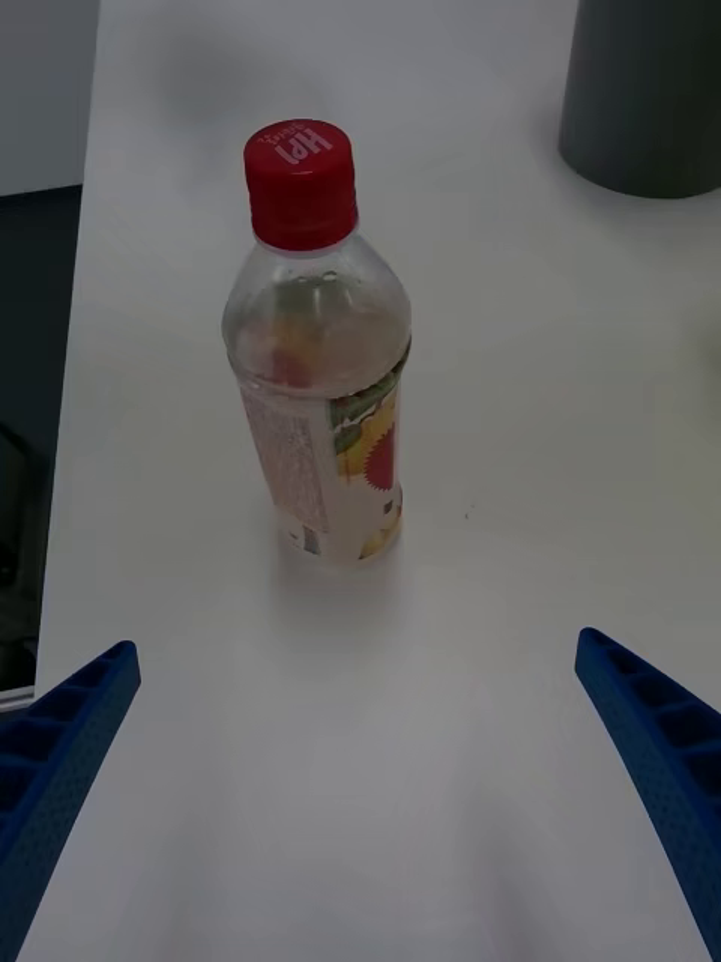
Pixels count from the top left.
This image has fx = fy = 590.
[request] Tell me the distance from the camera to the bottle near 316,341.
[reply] 18.3 cm
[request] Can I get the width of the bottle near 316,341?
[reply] 6.1 cm
